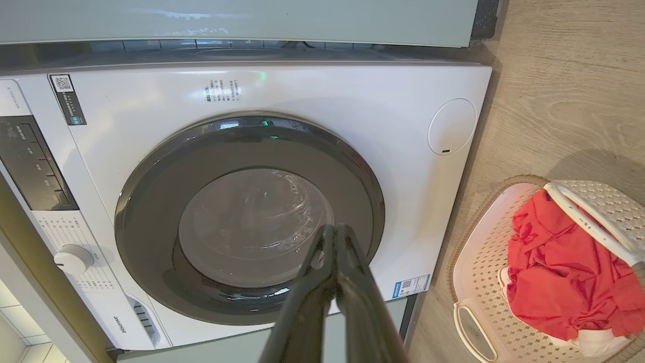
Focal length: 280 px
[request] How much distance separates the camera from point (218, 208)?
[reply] 52.2 cm
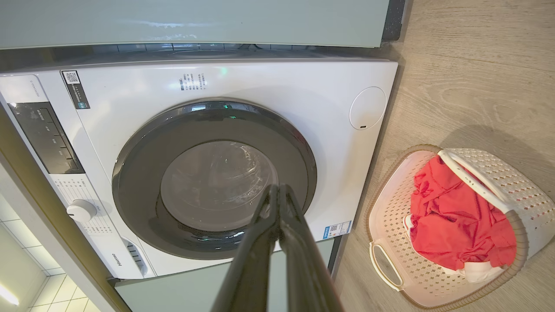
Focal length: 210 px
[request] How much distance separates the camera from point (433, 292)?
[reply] 39.8 cm
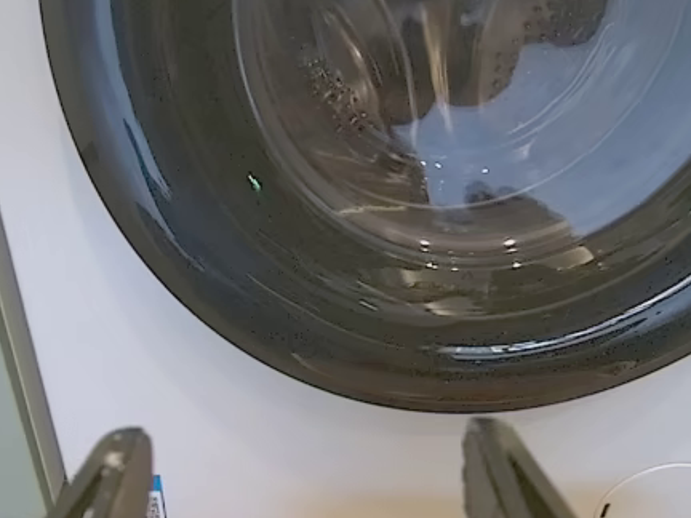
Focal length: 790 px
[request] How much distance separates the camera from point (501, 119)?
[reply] 49.7 cm
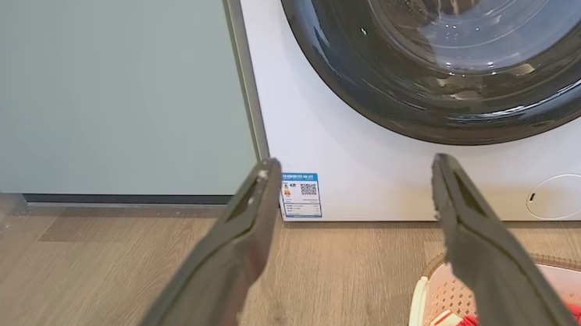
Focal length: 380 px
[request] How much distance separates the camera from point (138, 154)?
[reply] 70.1 cm
